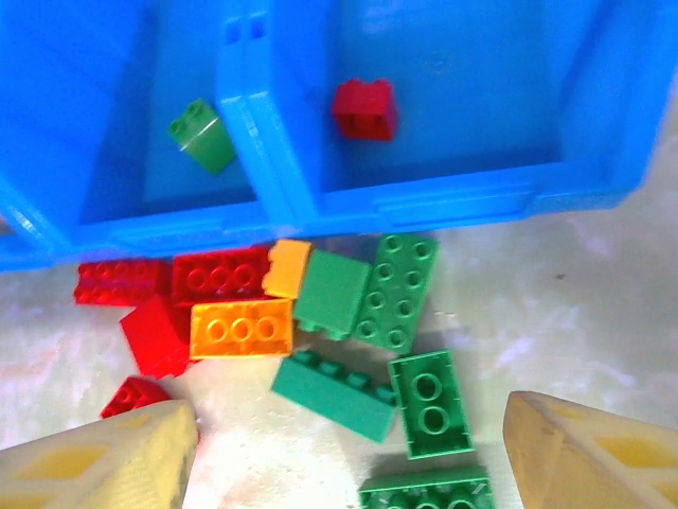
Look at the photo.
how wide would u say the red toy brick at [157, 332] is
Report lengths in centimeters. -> 3.8cm
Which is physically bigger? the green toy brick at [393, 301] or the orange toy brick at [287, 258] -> The green toy brick
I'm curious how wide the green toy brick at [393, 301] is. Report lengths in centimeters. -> 3.2cm
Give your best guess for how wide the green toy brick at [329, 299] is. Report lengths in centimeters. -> 3.3cm
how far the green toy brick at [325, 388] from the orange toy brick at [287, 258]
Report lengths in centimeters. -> 7.3cm
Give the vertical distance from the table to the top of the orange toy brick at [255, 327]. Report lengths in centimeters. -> 2.2cm
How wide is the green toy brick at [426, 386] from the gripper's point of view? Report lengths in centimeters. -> 3.0cm
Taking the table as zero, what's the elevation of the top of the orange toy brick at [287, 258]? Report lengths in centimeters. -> 3.1cm
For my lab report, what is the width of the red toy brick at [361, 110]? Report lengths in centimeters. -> 3.8cm
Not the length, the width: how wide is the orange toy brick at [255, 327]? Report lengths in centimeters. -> 3.1cm
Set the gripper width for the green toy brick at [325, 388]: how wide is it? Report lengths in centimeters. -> 2.6cm
